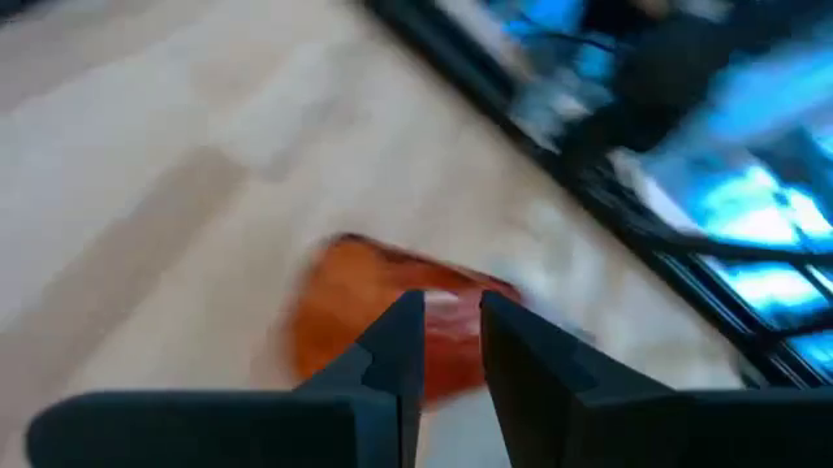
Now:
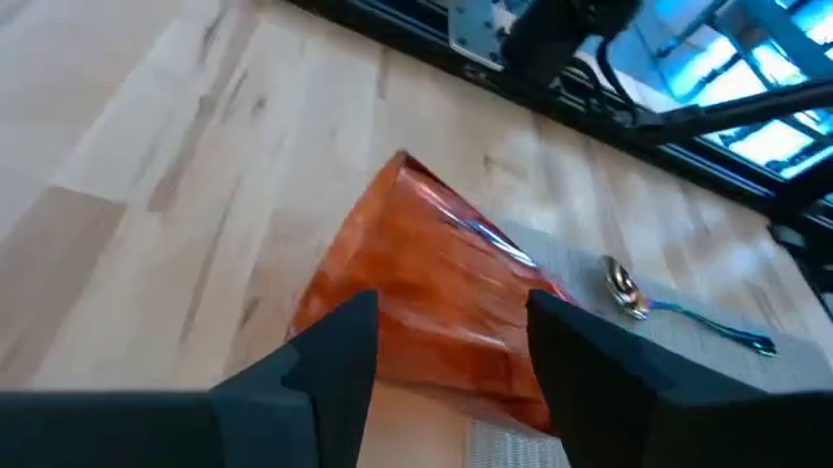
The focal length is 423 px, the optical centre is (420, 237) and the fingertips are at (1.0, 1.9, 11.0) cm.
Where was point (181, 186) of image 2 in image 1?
[289, 169]
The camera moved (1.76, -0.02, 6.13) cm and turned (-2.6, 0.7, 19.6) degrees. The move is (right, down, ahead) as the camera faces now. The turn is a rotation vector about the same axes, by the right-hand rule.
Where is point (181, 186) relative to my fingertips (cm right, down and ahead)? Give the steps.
Match in image 1: (289, 169)
Lens distortion: small
Without the rotation = (289, 169) rotated by (2.6, -0.7, -19.6) degrees = (264, 199)
Parallax in x = 264 − 181 = 83 px
Pixels from centre = 264 − 420 = -156 px
Depth = (focal length × move right − pixels from centre × move ahead) ÷ parallax = (423 × 1.76 − (-156) × 6.13) ÷ 83 = (744.48 − (-956.28)) ÷ 83 = 1700.76 ÷ 83 = 20.5 cm
Right of the camera = (x − centre x) × depth ÷ focal length = (181 − 420) × 20.5 ÷ 423 = -11.6 cm
Down from the camera = (y − centre y) × depth ÷ focal length = (186 − 237) × 20.5 ÷ 423 = -2.5 cm
From the fingertips = (right, down, depth) − fingertips = (-11.6, -2.5, 20.5) − (1.0, 1.9, 11.0) = (-12.6, -4.4, 9.5) cm
Between the fingers? no
